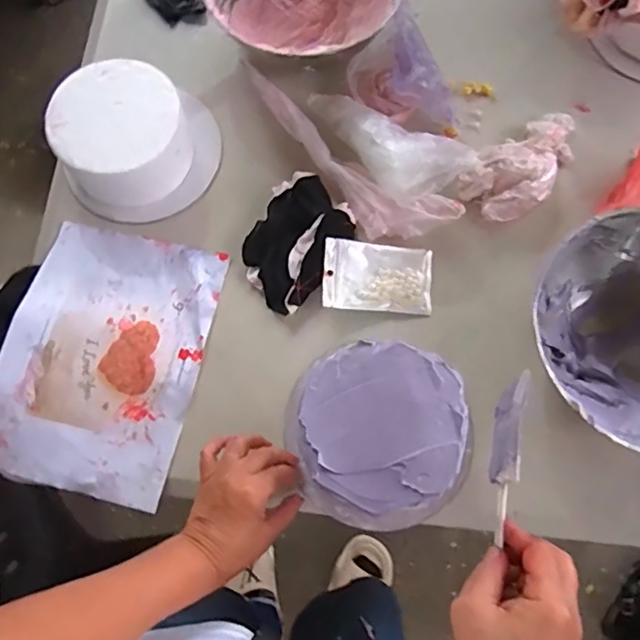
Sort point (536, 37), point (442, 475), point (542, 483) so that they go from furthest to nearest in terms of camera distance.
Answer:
1. point (536, 37)
2. point (542, 483)
3. point (442, 475)

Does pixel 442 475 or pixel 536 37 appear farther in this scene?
pixel 536 37

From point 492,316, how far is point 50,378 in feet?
1.663

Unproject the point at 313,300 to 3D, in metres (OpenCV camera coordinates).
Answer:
(-0.008, -0.022, 0.635)

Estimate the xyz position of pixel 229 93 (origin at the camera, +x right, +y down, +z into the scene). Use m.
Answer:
(-0.118, -0.296, 0.712)

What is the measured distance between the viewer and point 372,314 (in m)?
0.635

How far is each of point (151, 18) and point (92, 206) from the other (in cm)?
29.9

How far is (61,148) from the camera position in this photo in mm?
631

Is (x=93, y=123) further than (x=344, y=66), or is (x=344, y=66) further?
(x=344, y=66)

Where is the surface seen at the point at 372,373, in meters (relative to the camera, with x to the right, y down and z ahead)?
(0.050, 0.051, 0.535)

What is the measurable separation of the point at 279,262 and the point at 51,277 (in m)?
0.271

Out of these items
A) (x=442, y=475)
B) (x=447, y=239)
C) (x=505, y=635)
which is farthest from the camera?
(x=447, y=239)

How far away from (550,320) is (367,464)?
0.894 feet

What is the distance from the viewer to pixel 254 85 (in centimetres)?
71.2

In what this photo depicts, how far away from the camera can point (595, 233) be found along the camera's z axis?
0.594 metres

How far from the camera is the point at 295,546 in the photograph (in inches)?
50.79

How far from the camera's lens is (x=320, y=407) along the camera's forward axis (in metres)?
0.523

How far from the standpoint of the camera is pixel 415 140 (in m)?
0.640

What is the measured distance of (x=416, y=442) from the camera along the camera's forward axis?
51.0 cm

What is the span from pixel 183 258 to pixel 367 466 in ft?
1.103

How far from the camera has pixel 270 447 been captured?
0.562m

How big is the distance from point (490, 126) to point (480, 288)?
0.216m

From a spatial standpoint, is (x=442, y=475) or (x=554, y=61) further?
(x=554, y=61)
